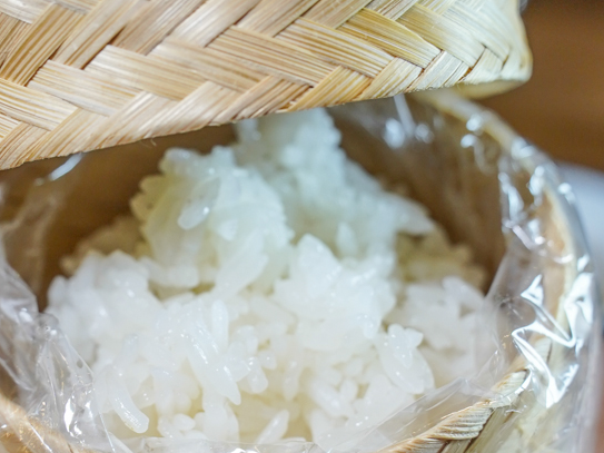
width of the white sticky rice seen at (269, 296) (mm) ... 78
the white sticky rice seen at (269, 296) camera distance (mm) ... 218
the woven bamboo lid seen at (198, 26) depth from viewpoint (mm) ... 176
